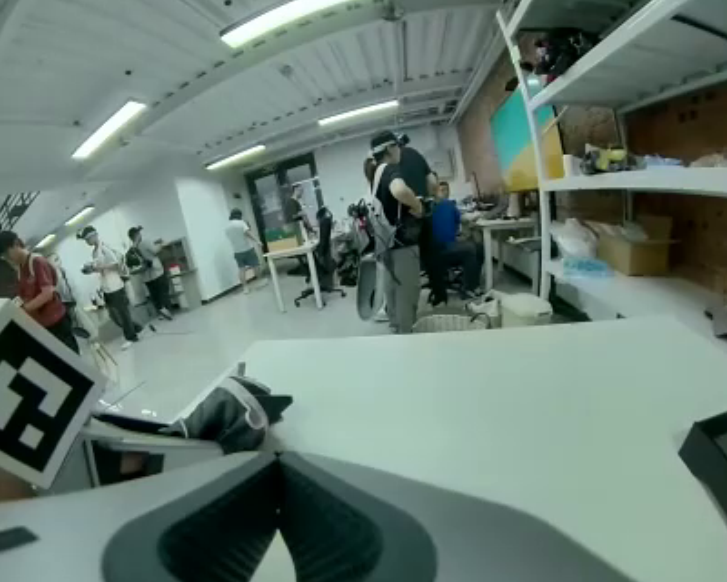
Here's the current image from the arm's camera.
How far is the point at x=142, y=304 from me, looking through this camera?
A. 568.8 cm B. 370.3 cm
B.
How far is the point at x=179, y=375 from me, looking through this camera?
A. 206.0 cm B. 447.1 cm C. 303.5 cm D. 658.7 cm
A.
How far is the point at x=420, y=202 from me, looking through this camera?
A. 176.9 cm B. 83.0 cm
A.
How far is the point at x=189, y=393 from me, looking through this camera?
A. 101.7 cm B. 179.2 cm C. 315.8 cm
B.
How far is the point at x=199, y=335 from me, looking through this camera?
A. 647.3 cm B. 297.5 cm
B.
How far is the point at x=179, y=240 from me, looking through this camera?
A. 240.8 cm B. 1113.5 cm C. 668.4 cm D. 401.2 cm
D.
